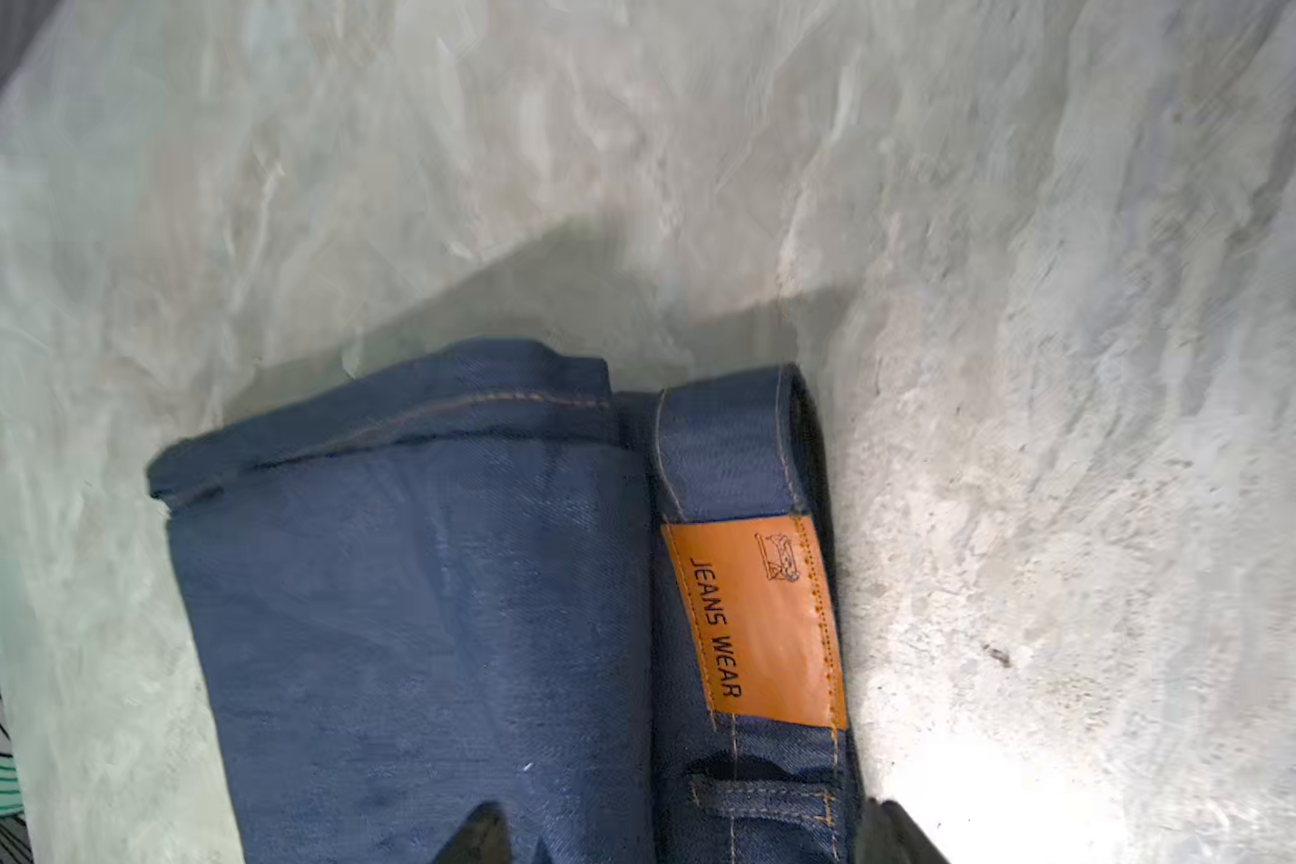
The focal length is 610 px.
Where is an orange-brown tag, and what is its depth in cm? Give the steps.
Pixel: (751, 579)
Endpoints: (737, 521), (777, 720)
Size in the image = sqrt((777 - 737)**2 + (720 - 521)**2) = 203 px
Actual size ~ 6.5 cm
Depth = focal length * actual size / size in the image = 610 * 6.5 / 203 = 19.5 cm
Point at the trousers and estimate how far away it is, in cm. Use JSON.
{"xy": [413, 673], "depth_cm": 24.6}
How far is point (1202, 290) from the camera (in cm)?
16.2
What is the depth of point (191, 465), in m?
0.284
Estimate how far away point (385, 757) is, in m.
0.261
